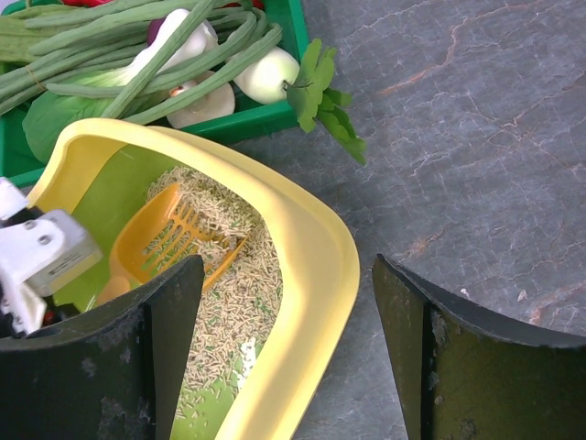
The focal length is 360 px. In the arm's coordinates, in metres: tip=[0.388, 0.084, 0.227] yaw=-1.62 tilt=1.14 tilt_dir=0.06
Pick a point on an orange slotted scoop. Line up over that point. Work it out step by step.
Orange slotted scoop: at (159, 234)
Going straight down, the gripper lands at: (318, 281)
Error right in the image ≈ -0.183 m
Error up in the image ≈ 0.061 m
Image right, in the arm's axes = (cos(yaw), sin(yaw)) = (cos(-1.62), sin(-1.62)) = (-0.049, -0.999)
Image up, in the arm's axes = (-sin(yaw), cos(yaw)) = (0.999, -0.049)
Move = error right * image right + error up * image up = -0.183 * (-0.049, -0.999) + 0.061 * (0.999, -0.049) = (0.070, 0.180) m
Goal = tip + move = (0.388, 0.084) + (0.070, 0.180) = (0.458, 0.264) m
Distance to move = sqrt(0.070^2 + 0.180^2) = 0.193 m
Lined up before the move (within 0.02 m)? 0.193 >= 0.02, so no
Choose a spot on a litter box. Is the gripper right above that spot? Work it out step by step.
Litter box: at (104, 164)
Going straight down, the gripper lands at: (318, 281)
Error right in the image ≈ -0.203 m
Error up in the image ≈ 0.114 m
Image right, in the arm's axes = (cos(yaw), sin(yaw)) = (cos(-1.62), sin(-1.62)) = (-0.049, -0.999)
Image up, in the arm's axes = (-sin(yaw), cos(yaw)) = (0.999, -0.049)
Move = error right * image right + error up * image up = -0.203 * (-0.049, -0.999) + 0.114 * (0.999, -0.049) = (0.124, 0.197) m
Goal = tip + move = (0.388, 0.084) + (0.124, 0.197) = (0.512, 0.281) m
Distance to move = sqrt(0.124^2 + 0.197^2) = 0.233 m
Lined up (within 0.02 m)? 0.233 >= 0.02, so no
